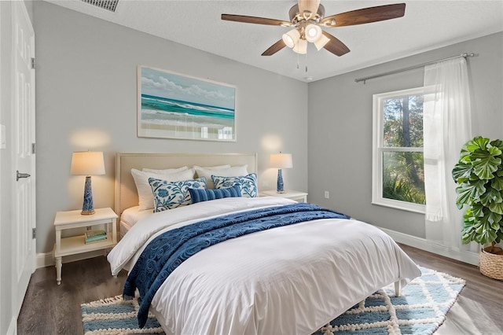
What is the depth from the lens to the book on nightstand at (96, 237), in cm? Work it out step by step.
Opposite edges: (84, 238), (106, 233)
True span parallel to the image plane ≈ 21.6 cm
Span in the image = √((106 − 84)² + (238 − 233)²) = 23 px
Focal length ≈ 280 px
Depth = focal length × true span ÷ span in the image = 280 × 21.6 ÷ 23 = 263.0 cm
